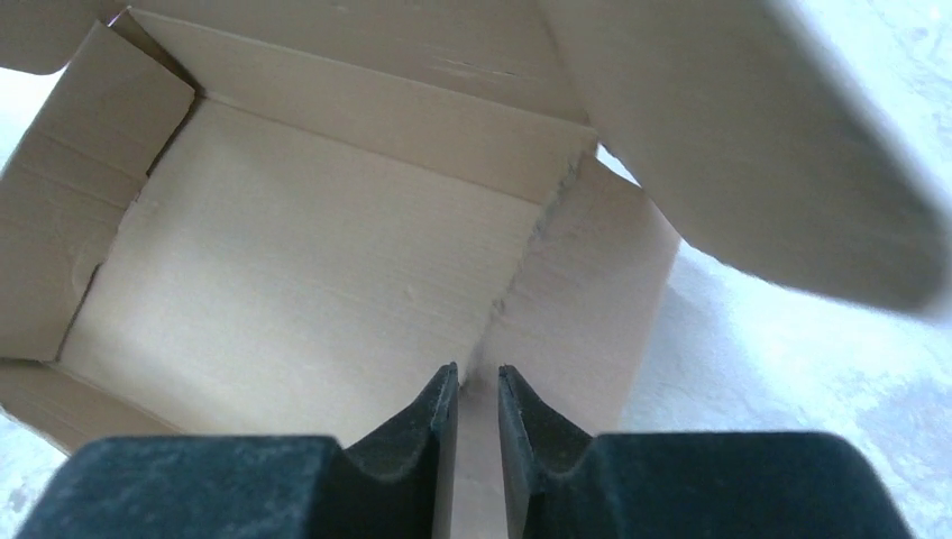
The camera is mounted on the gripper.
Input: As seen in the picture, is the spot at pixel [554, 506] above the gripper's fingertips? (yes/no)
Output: No
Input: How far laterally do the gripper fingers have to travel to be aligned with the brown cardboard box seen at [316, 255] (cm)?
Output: Left 9.2 cm
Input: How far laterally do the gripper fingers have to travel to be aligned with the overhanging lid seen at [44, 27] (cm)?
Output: Left 20.6 cm
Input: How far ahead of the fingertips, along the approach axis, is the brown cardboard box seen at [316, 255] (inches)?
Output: Approximately 4.4 in
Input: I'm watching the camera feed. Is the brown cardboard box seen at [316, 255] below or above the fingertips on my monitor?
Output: Above
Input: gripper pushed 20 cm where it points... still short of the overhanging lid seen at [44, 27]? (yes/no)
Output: No
